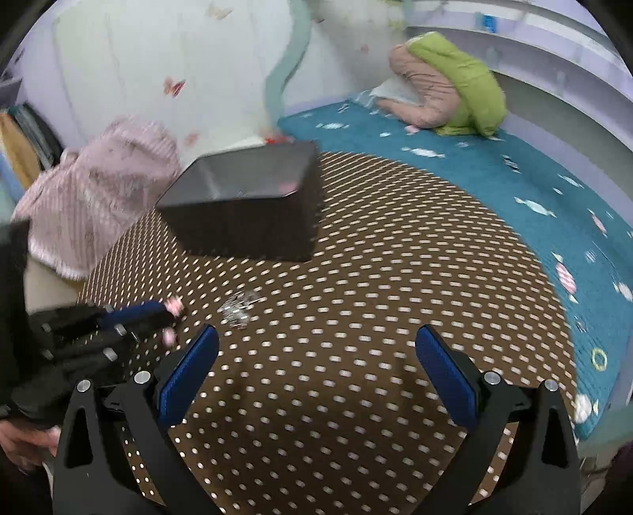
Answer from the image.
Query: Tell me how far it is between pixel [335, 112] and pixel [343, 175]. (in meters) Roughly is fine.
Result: About 1.24 m.
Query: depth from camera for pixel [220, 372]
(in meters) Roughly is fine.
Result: About 0.15 m.
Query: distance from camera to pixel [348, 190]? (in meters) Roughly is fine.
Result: 0.27 m or so.
